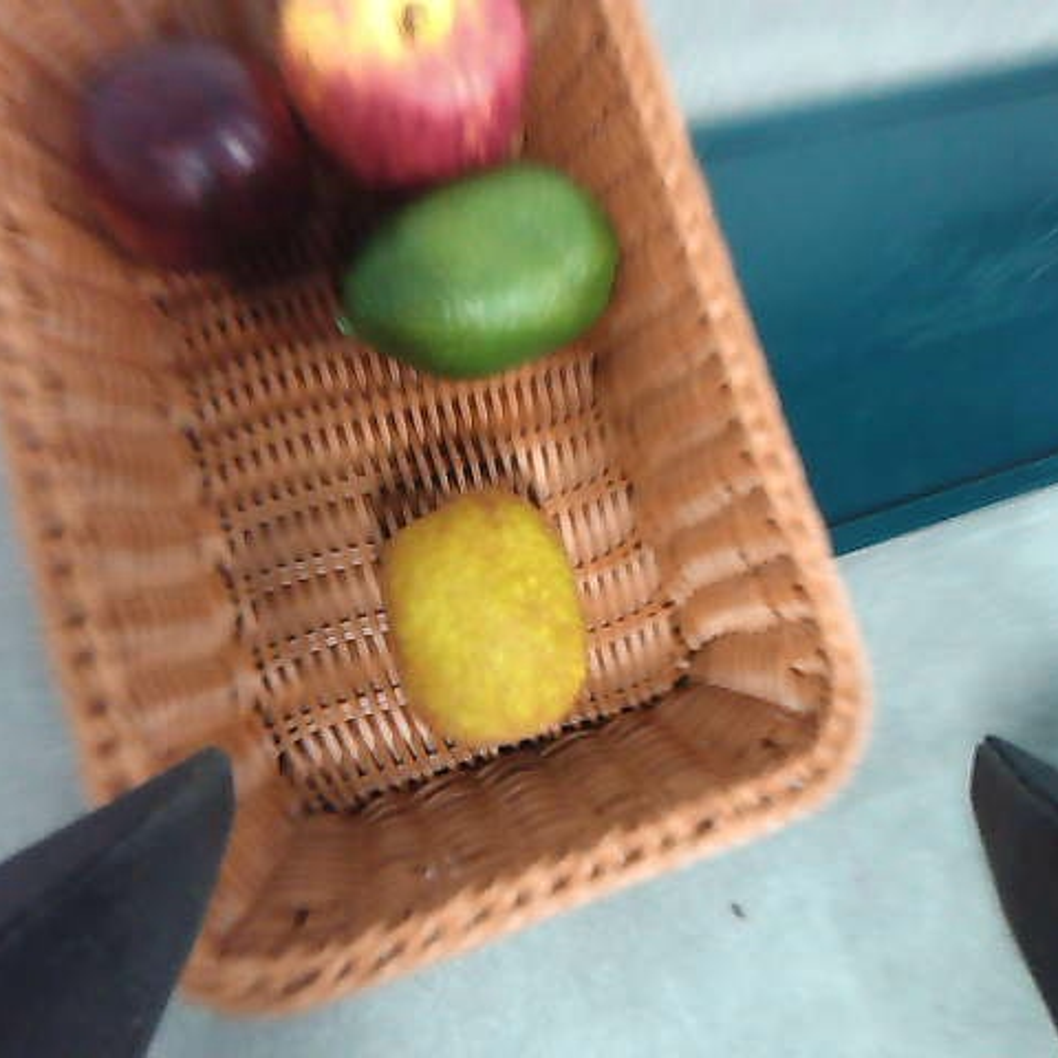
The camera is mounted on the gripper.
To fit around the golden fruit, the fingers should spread 5.3 centimeters.
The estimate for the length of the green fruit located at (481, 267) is 8.1 centimeters.
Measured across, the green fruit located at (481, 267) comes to 5.4 centimeters.
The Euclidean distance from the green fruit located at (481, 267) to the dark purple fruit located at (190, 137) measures 8.0 centimeters.
